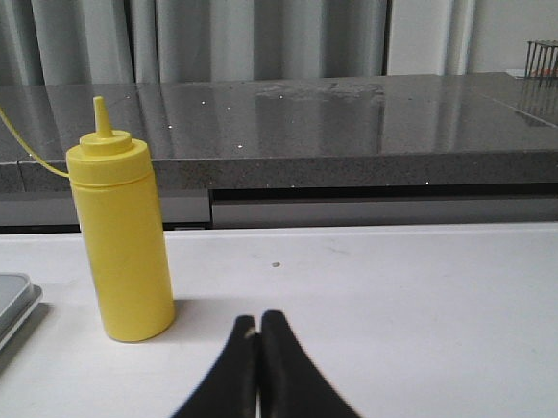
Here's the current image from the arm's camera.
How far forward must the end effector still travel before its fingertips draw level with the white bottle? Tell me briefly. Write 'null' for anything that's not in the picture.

null

